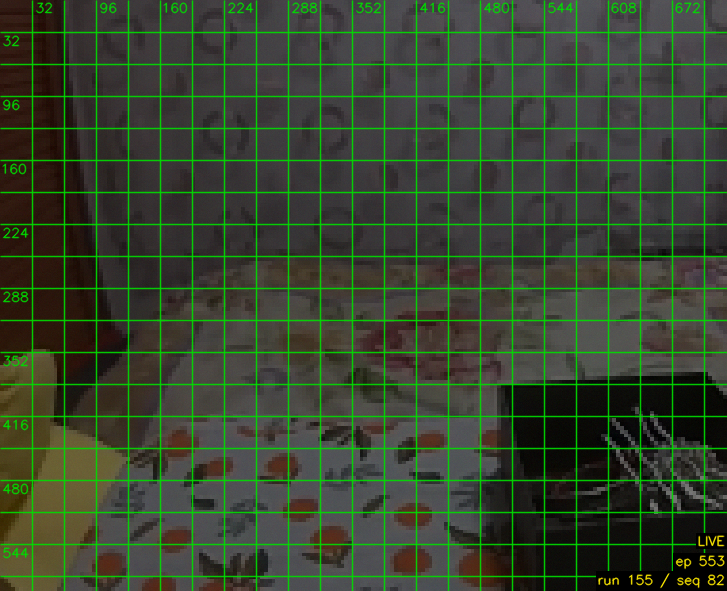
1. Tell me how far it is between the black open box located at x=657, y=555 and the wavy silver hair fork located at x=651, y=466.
6.9 cm
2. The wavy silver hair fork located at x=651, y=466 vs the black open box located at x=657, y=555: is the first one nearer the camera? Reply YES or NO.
NO
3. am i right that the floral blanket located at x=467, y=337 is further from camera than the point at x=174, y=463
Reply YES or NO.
YES
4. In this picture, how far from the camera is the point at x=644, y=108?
202.6 cm
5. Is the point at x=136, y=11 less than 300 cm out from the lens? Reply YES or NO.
YES
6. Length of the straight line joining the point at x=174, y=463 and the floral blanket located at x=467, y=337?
84.6 cm
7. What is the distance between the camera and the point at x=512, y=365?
111.8 cm
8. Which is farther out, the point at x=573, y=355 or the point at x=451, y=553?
the point at x=573, y=355
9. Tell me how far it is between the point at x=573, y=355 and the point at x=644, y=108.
126.2 cm
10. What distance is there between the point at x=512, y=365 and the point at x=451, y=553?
80.7 cm
